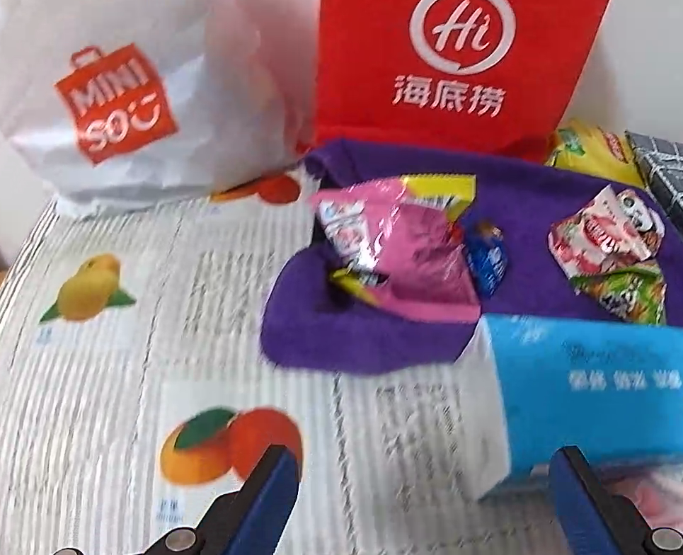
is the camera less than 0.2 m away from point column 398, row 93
Nope
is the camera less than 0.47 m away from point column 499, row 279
Yep
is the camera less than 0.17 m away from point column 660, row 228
Nope
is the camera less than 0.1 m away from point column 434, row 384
Nope
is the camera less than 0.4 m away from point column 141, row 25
Yep
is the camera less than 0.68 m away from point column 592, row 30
Yep
